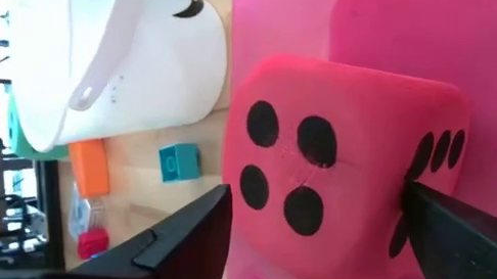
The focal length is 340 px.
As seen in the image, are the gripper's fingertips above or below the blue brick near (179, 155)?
below
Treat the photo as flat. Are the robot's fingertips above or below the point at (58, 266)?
above
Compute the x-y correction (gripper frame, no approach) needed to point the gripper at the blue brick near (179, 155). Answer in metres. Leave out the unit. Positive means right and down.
(-0.109, 0.053)
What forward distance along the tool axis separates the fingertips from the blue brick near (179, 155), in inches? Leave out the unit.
6.7
